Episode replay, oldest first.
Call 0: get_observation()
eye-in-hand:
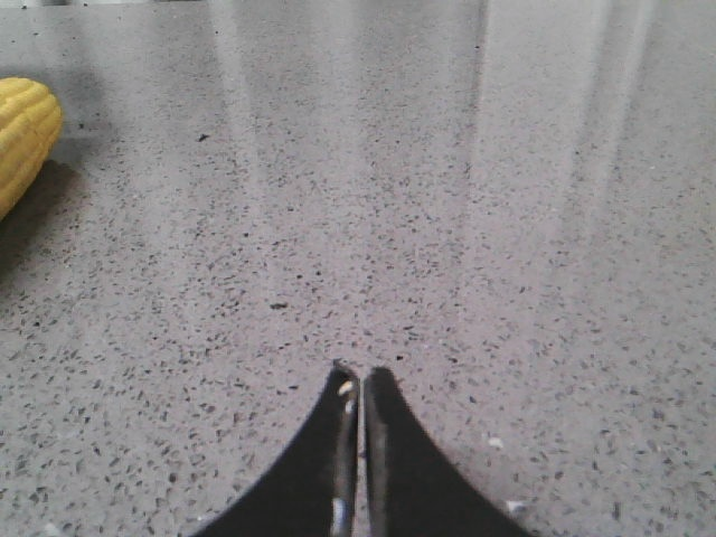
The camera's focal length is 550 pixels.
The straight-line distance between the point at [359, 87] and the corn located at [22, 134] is 206 mm.
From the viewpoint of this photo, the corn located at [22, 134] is 248 mm away.
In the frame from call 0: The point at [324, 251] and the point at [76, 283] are 96 mm apart.
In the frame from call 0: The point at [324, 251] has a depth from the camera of 226 mm.
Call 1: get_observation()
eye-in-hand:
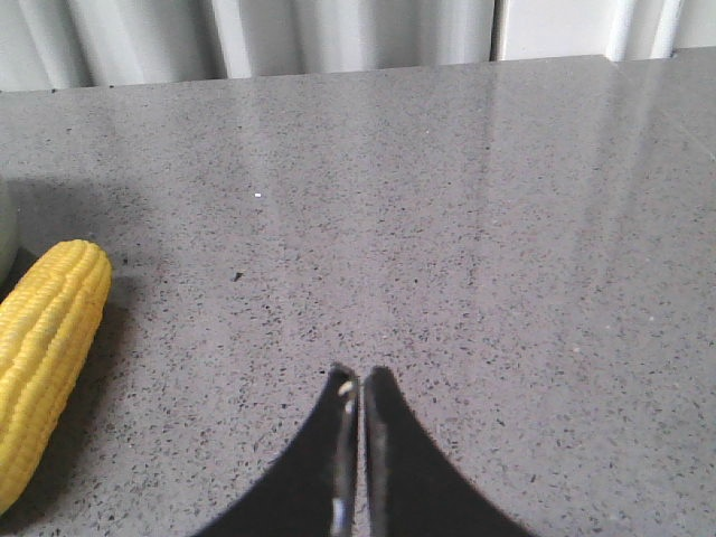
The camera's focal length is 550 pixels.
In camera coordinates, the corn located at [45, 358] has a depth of 246 mm.
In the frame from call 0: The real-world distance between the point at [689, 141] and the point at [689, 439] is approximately 204 mm.
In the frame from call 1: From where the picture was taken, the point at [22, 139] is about 521 mm away.
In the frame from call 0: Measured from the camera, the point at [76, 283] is 213 mm away.
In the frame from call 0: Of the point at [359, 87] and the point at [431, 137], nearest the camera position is the point at [431, 137].
